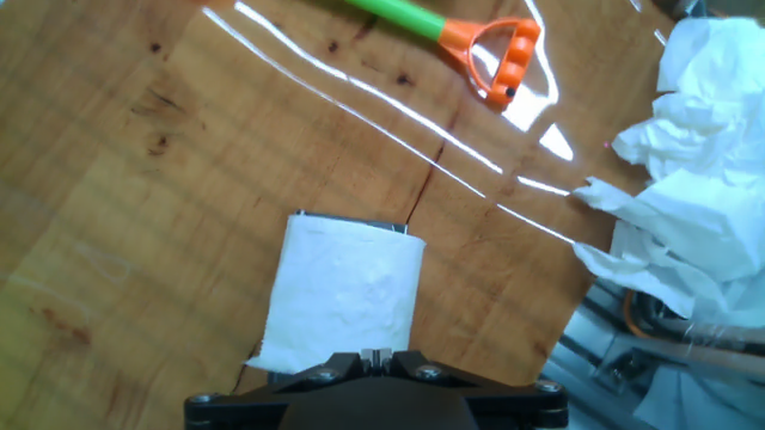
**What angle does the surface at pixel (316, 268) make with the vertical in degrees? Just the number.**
72

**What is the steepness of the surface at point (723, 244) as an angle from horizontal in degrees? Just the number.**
49

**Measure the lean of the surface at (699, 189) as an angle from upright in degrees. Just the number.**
62

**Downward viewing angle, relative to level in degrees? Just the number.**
83

